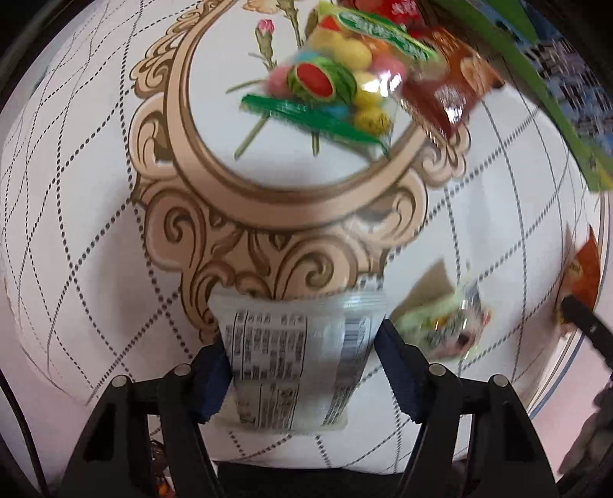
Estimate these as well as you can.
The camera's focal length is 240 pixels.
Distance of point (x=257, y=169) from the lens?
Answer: 108 millimetres.
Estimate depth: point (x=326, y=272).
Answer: 121 millimetres.
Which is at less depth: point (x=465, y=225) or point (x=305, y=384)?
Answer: Point (x=305, y=384).
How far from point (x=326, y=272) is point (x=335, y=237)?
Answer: 18 millimetres.
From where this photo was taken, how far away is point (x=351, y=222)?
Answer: 118 millimetres.
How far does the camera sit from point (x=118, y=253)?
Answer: 104 millimetres.
